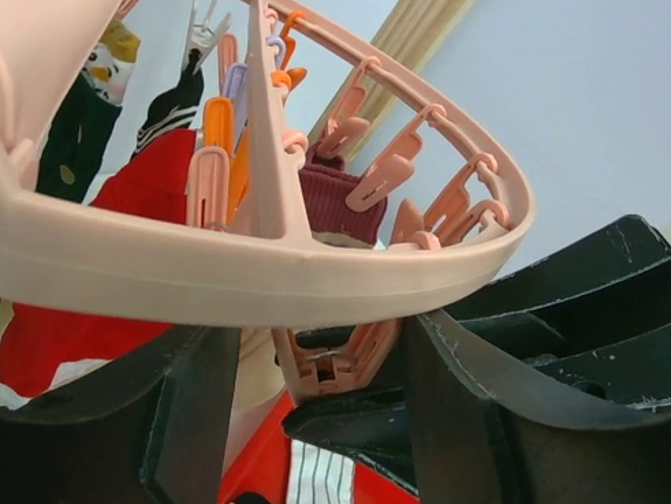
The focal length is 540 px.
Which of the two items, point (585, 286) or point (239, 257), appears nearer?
point (239, 257)

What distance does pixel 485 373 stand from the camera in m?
0.088

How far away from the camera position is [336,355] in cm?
15.8

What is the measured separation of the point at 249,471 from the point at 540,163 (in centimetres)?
56.8

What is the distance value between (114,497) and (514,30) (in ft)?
2.727

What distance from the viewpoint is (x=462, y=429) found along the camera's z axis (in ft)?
0.271

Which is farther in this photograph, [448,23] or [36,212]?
[448,23]

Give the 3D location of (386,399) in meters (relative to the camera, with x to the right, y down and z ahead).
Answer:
(0.014, 0.042, 0.155)

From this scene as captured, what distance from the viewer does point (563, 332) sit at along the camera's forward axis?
179 mm

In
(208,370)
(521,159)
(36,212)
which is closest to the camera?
(36,212)

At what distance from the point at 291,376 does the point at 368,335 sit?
26mm

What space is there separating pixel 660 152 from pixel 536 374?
71.0 centimetres

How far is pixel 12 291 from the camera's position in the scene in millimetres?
78

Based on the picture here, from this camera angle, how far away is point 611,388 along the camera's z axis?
0.153m

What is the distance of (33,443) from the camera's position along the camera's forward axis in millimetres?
45

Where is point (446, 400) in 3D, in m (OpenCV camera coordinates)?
(0.019, 0.025, 0.092)

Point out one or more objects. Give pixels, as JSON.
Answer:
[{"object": "hanger", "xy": [211, 271]}]

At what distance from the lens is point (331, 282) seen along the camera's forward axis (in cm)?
9.9
